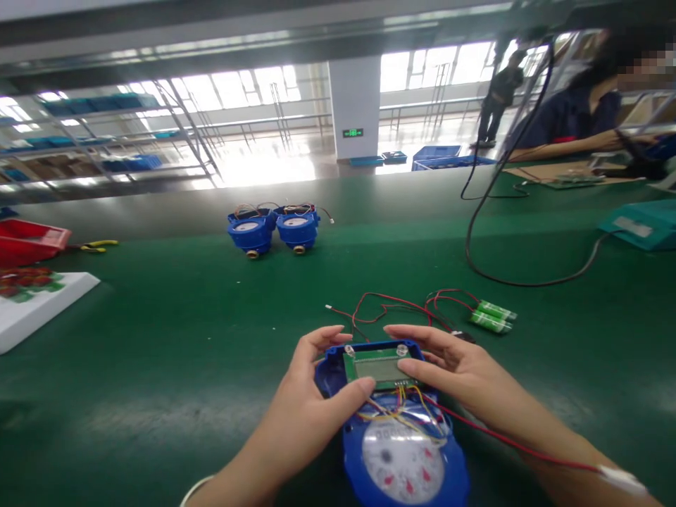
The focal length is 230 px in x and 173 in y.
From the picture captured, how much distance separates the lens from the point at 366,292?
1.355 feet

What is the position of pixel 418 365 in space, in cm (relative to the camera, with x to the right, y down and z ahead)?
(7.0, 13.0, 20.0)

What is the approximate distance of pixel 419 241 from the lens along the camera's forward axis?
55.7 centimetres

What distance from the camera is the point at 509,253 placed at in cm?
48.5

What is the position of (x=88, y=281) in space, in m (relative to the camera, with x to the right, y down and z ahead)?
(-0.538, 0.081, 0.462)

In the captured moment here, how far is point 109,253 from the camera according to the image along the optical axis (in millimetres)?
609

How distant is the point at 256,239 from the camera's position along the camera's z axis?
0.499 metres

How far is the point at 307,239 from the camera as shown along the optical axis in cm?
52.4

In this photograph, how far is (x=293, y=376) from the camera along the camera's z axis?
0.193 metres

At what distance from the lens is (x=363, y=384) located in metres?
0.192

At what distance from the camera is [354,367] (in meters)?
0.216
